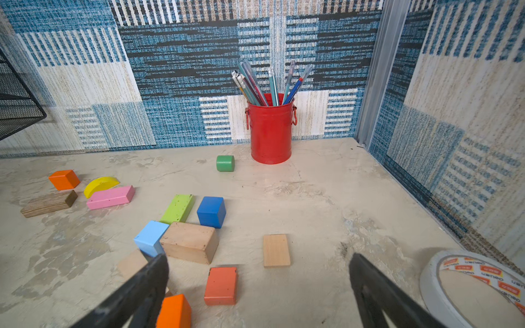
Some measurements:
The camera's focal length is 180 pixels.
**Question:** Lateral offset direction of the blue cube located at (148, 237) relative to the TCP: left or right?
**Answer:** left

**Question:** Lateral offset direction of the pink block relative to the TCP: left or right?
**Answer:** left

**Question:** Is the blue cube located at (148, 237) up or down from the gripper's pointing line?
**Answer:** down

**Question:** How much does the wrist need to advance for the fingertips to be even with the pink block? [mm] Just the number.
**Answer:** 183

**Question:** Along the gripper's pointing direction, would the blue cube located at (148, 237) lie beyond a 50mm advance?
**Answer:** Yes

